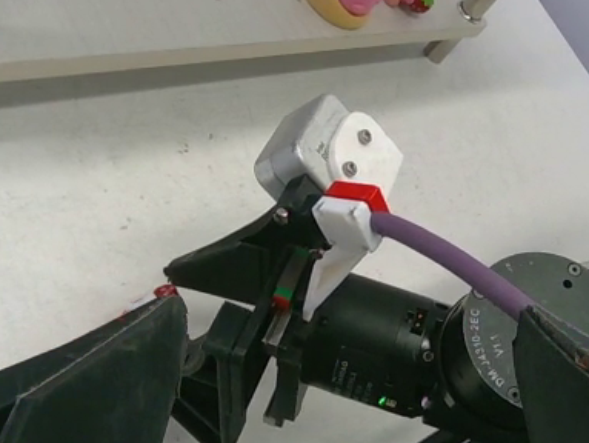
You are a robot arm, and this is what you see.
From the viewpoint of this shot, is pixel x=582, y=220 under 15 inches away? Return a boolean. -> False
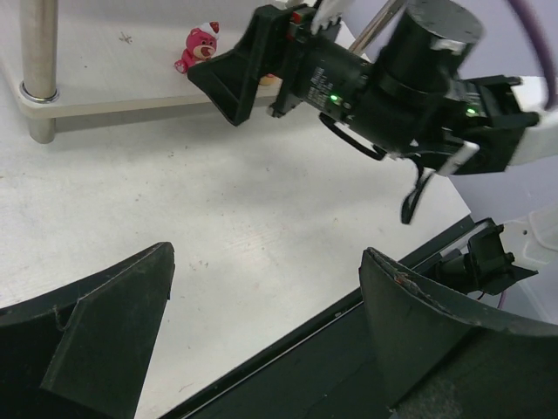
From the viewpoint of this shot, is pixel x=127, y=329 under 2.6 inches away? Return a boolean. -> False
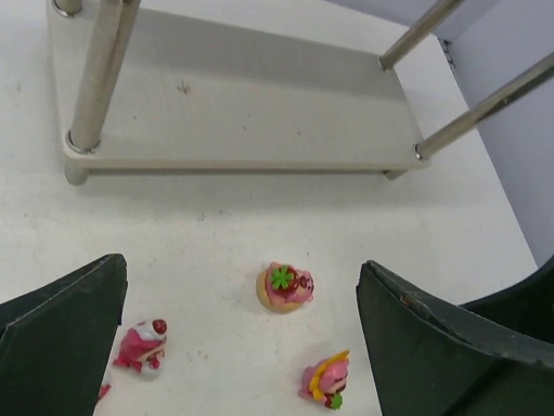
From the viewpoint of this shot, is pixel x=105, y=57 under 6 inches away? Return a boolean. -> False
